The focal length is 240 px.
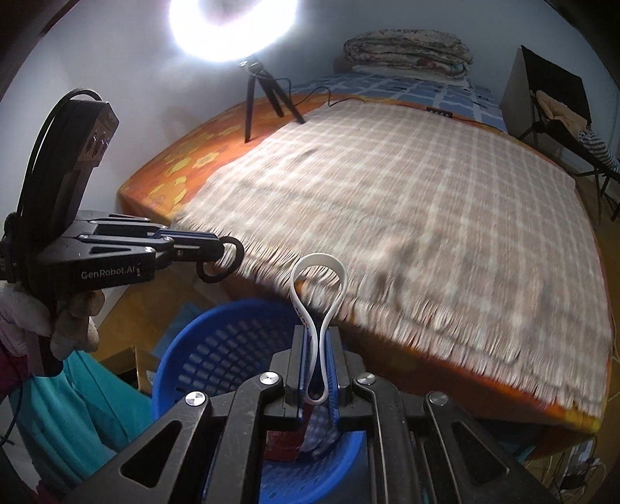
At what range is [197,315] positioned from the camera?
1.884 feet

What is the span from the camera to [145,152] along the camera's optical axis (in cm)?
60.3

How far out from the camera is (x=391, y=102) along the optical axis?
0.527 m

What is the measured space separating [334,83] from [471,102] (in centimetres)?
61.2

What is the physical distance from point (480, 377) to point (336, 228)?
20.6cm

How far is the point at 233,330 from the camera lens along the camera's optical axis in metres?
0.311

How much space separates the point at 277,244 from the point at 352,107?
459 mm

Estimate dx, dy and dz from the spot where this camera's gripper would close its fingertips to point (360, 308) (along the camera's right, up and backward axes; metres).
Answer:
(0.040, 0.004, -0.070)

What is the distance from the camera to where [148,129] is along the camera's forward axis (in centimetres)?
56.7

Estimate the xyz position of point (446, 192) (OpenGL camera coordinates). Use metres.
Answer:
(0.175, 0.100, -0.263)

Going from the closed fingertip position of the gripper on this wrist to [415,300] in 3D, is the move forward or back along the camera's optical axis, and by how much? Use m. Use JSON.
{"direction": "forward", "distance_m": 0.063}

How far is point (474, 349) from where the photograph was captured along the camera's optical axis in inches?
6.27

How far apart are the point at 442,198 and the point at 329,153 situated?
0.189 metres

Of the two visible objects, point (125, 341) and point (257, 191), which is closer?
point (257, 191)

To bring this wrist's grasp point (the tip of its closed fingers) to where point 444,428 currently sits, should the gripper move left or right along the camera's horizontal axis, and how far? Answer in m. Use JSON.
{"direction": "right", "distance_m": 0.035}

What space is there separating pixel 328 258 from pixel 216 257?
3.39 inches

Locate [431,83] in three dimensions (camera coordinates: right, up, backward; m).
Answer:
(0.628, 0.981, -0.846)

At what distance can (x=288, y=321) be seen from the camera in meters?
0.285

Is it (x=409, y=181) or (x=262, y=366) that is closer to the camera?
(x=409, y=181)

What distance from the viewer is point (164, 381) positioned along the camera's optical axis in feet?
0.778

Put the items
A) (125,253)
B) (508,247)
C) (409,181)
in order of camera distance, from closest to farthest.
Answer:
(125,253)
(508,247)
(409,181)

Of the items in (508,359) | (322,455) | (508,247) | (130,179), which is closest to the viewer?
(508,359)

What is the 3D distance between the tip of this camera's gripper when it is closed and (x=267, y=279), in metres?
0.115

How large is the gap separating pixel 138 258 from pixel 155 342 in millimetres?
620

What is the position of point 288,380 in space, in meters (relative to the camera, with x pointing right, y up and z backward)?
(-0.008, -0.039, -0.078)

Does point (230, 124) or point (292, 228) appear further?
point (230, 124)

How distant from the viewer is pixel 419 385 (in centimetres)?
21.0
